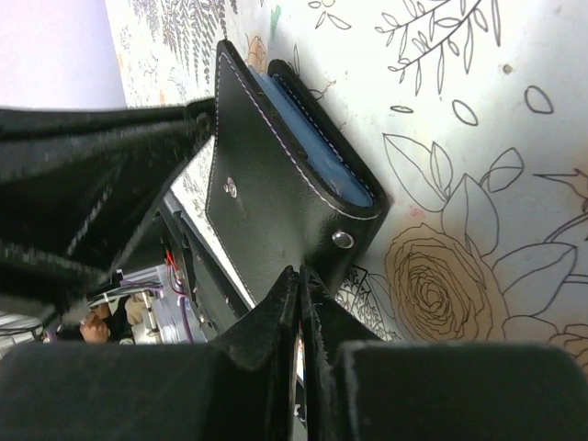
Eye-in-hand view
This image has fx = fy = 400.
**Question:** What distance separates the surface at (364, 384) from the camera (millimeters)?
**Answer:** 31 mm.

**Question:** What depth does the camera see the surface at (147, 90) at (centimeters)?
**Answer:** 41.2 cm.

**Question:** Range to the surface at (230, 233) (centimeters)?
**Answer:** 20.1 cm.

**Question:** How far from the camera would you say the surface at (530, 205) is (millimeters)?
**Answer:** 73 mm.

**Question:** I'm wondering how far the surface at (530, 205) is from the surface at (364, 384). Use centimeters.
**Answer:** 5.9 cm.

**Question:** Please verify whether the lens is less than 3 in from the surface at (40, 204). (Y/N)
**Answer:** N.

